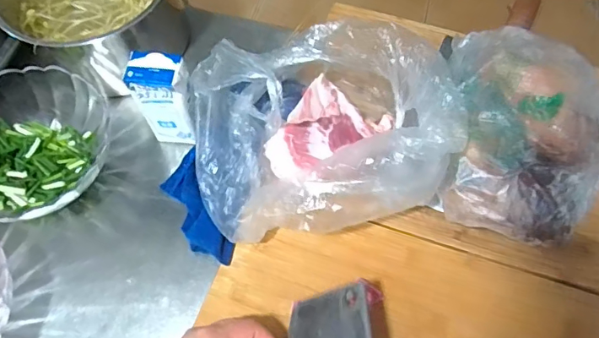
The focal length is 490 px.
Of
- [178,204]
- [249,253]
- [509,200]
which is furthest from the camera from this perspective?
[178,204]

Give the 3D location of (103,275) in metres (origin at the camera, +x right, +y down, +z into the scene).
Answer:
(-0.221, 0.119, 0.556)

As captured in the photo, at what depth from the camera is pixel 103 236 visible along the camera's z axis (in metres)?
0.583

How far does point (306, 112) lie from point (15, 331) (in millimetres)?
386

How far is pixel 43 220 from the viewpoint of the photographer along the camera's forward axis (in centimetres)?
58.9

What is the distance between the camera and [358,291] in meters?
0.442

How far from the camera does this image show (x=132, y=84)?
523mm

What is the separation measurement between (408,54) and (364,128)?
0.099m

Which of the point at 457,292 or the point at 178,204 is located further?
the point at 178,204

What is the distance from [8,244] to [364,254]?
16.18 inches

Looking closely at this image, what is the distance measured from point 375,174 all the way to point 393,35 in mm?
155

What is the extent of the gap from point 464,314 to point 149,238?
35.9 centimetres

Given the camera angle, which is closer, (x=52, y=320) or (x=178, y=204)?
(x=52, y=320)

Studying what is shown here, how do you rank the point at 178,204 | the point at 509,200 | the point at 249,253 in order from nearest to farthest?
the point at 509,200 < the point at 249,253 < the point at 178,204

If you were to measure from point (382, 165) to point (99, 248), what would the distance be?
0.344 metres

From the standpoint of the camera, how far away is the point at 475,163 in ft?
1.624

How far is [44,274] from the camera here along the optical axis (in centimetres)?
54.9

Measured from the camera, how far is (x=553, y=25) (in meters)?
2.314

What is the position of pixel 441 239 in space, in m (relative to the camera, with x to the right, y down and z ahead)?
(0.157, 0.078, 0.541)

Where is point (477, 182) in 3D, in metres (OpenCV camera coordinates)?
(0.180, 0.014, 0.493)

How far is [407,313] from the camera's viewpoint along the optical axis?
1.662 ft

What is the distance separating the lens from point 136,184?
61.4 centimetres
